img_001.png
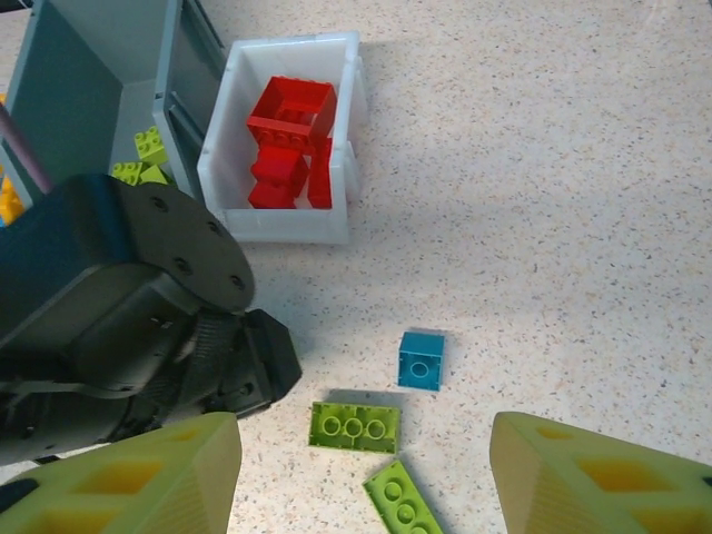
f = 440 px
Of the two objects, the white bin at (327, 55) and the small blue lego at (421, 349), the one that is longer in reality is the white bin.
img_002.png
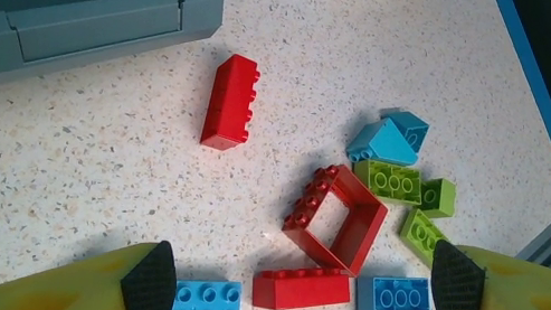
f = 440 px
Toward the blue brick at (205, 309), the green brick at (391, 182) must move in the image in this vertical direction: down.
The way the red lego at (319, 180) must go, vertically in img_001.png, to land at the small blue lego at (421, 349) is down.
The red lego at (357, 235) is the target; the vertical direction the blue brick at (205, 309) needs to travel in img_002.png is up.
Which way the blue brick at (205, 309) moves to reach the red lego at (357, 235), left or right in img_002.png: right.
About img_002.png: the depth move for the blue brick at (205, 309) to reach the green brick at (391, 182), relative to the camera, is farther
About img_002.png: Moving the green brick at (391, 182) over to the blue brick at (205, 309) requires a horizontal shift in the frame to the left.
